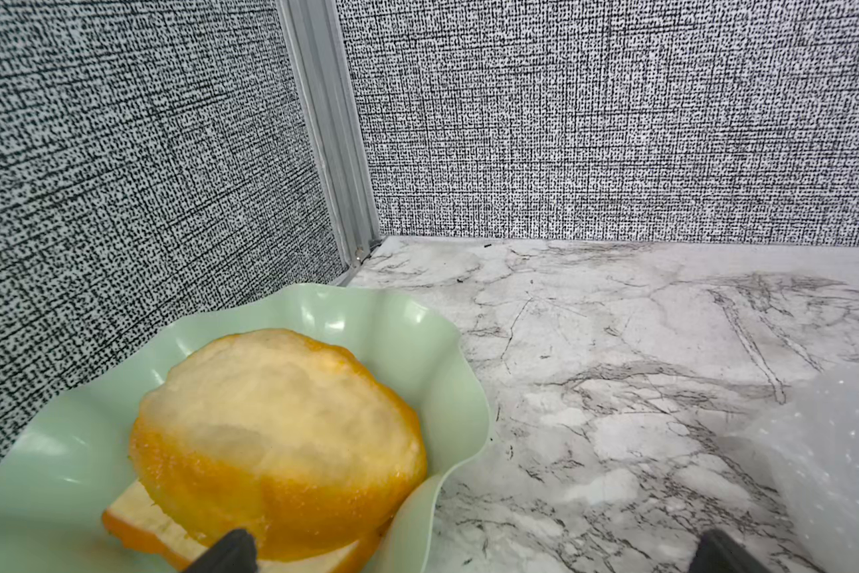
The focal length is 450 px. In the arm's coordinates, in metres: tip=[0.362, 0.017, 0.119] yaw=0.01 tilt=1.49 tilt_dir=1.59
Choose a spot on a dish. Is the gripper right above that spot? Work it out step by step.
Dish: at (21, 464)
Going straight down, the gripper lands: below the picture
Error right in the picture ≈ -0.210 m
Error up in the picture ≈ 0.083 m
Picture right, in the arm's axes = (cos(yaw), sin(yaw)) = (cos(0.01), sin(0.01)) = (1.000, 0.010)
Picture up, in the arm's axes = (-sin(yaw), cos(yaw)) = (-0.010, 1.000)
Move = error right × picture right + error up × picture up = -0.210 × (1.000, 0.010) + 0.083 × (-0.010, 1.000) = (-0.211, 0.081) m
Goal = tip + move = (0.362, 0.017) + (-0.211, 0.081) = (0.151, 0.098) m
Length of the move = √((-0.211)² + 0.081²) = 0.226 m
Lined up (within 0.02 m)? 0.226 ≥ 0.02, so no
